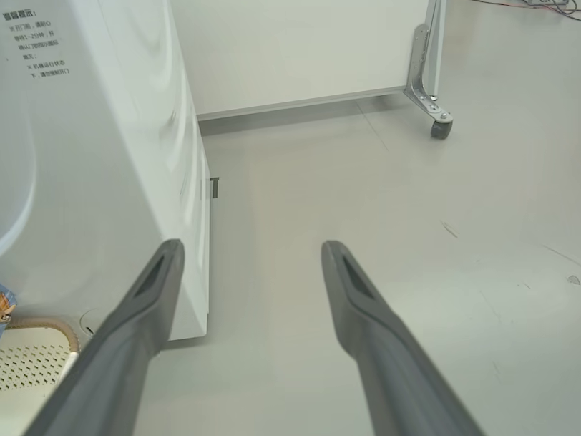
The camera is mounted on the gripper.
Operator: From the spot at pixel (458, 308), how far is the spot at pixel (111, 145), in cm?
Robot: 52.8
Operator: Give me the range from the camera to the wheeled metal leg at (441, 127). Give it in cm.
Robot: 89.1
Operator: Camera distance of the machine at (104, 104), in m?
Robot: 0.245
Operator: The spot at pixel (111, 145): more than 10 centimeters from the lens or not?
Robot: Yes
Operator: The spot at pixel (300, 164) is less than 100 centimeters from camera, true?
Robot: Yes
